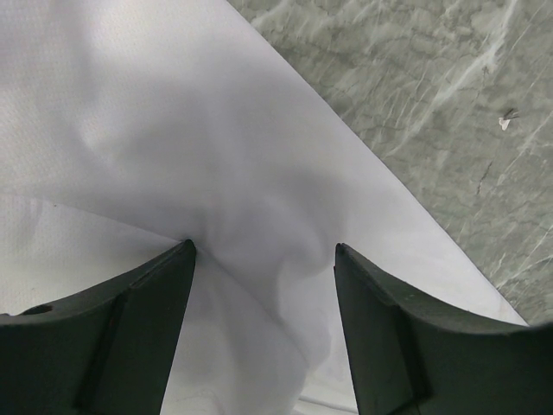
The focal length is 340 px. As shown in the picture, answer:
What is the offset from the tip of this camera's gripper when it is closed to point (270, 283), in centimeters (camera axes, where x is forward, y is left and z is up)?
(1.9, -0.4, -1.9)

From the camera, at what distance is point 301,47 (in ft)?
0.46

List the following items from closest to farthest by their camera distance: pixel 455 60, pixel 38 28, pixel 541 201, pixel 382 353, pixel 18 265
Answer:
pixel 382 353
pixel 38 28
pixel 18 265
pixel 455 60
pixel 541 201

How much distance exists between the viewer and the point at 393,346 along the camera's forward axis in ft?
0.25

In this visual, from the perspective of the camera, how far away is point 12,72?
0.361 feet

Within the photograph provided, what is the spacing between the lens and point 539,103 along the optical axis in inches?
7.80

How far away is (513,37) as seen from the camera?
0.18m

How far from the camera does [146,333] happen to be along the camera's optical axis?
0.10m

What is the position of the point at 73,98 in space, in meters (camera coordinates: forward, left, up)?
(0.118, 0.072, 0.039)

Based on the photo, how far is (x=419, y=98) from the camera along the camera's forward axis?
169mm

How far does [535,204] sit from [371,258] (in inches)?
5.22

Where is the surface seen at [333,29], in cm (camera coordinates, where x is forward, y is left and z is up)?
(14.3, -2.5, 7.7)

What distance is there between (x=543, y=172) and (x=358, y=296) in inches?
7.64

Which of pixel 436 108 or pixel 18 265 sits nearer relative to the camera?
pixel 18 265

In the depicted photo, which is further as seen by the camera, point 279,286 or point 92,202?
point 279,286

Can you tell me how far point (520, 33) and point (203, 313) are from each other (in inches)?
8.62

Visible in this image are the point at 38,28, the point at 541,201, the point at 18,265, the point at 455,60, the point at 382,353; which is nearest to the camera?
the point at 382,353

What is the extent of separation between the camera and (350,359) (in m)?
0.12

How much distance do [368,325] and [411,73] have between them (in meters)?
0.13

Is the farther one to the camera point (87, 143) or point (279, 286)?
point (279, 286)

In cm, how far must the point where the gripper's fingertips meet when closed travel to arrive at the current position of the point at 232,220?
1.9

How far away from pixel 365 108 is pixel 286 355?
13.7cm

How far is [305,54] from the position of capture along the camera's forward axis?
0.468 feet

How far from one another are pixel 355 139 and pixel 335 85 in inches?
1.10

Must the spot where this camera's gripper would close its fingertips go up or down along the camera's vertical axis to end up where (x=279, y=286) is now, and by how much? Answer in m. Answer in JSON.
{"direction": "down", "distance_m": 0.021}

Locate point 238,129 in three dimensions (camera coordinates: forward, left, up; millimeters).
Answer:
(141, 15, 33)

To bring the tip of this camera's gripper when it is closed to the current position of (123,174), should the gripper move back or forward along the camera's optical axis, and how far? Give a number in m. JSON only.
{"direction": "back", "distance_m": 0.018}
